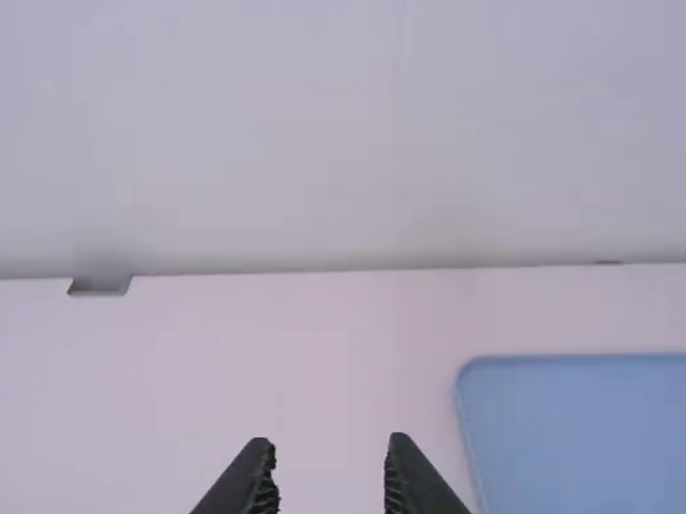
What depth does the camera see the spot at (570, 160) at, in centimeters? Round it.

Depth: 53 centimeters.

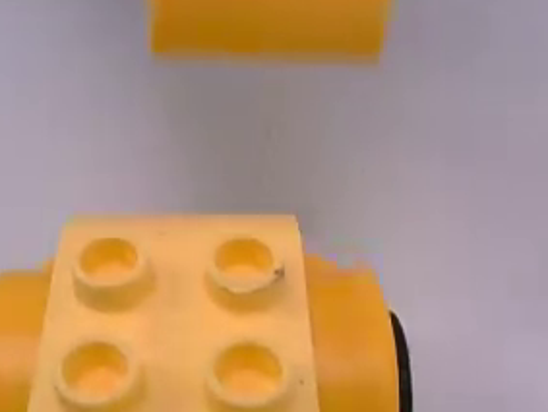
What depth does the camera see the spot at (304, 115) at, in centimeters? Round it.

Depth: 19 centimeters.

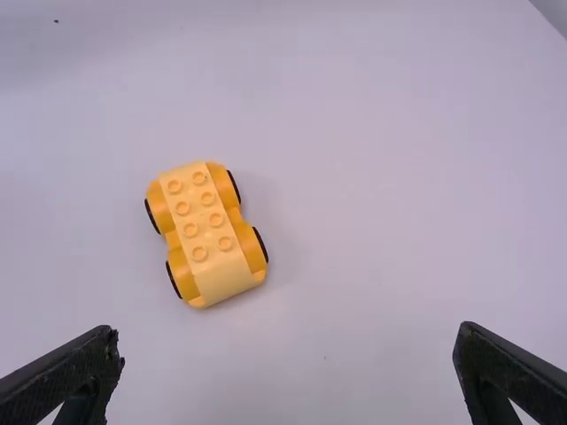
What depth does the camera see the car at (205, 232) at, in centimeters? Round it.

Depth: 21 centimeters.

